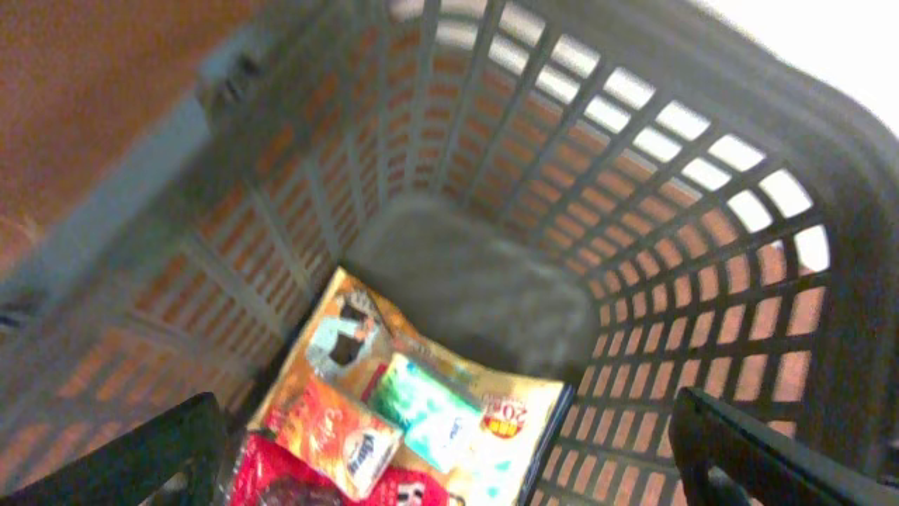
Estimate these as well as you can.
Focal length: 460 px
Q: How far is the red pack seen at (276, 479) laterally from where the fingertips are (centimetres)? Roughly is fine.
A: Looks like 12 centimetres left.
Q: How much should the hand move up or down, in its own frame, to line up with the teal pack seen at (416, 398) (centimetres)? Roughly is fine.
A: Move the gripper 16 centimetres down.
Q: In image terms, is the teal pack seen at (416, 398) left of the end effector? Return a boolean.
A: true
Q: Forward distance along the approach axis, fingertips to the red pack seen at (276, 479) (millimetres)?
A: 136 millimetres along the approach axis.
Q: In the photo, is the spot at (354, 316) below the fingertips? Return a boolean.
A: False.
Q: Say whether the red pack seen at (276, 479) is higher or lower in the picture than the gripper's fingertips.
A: In the picture, the red pack seen at (276, 479) appears lower than the gripper's fingertips.
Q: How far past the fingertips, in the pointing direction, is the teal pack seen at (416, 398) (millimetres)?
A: I'd say 169 millimetres.
